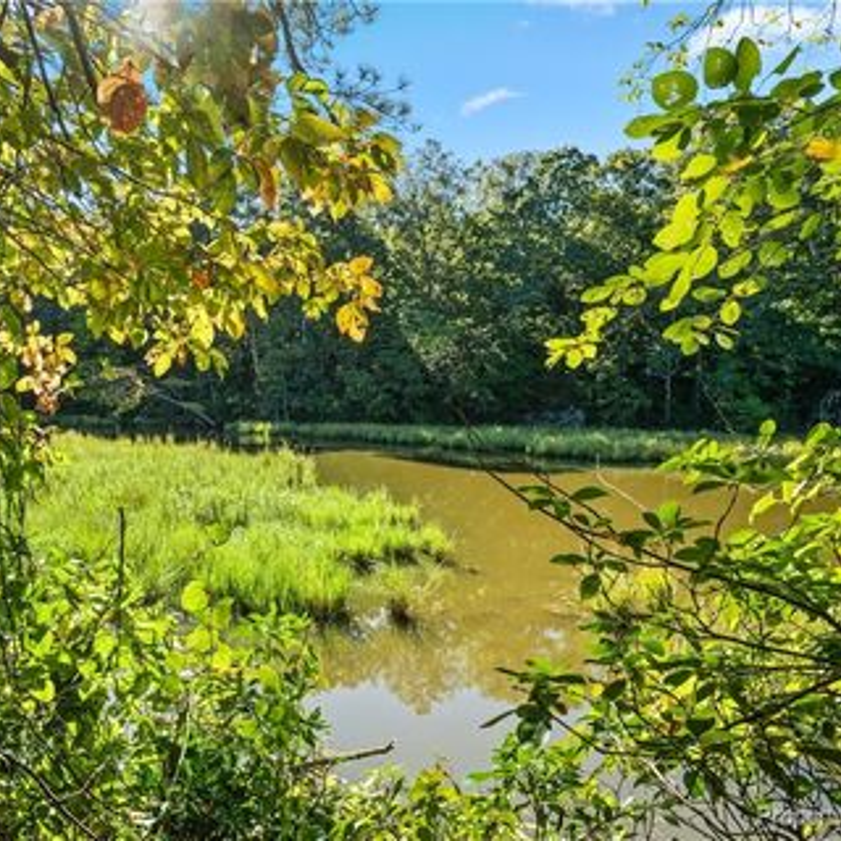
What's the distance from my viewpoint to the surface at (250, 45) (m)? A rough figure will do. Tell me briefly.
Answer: Roughly 1.5m.
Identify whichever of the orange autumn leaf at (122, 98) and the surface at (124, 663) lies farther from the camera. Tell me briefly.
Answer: The surface at (124, 663), it's more distant.
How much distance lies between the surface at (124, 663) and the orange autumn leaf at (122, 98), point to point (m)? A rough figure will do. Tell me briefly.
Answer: About 1.0m apart.
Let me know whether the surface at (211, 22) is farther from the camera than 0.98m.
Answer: Yes.
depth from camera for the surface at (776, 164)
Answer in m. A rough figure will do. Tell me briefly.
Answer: Depth: 1.6m.
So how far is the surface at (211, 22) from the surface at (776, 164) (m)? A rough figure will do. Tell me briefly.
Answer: Best guess: 0.8m.
